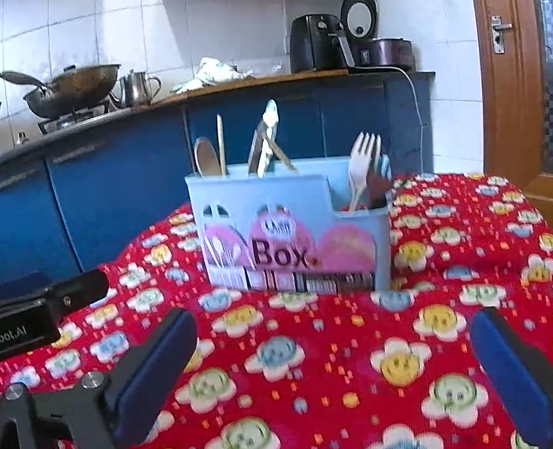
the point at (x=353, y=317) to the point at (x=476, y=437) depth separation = 5 inches.
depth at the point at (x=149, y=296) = 13 inches.
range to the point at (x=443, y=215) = 15 inches.
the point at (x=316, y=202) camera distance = 10 inches.
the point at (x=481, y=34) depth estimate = 43 inches.
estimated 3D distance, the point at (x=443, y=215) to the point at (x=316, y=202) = 8 inches.
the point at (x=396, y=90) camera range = 50 inches.
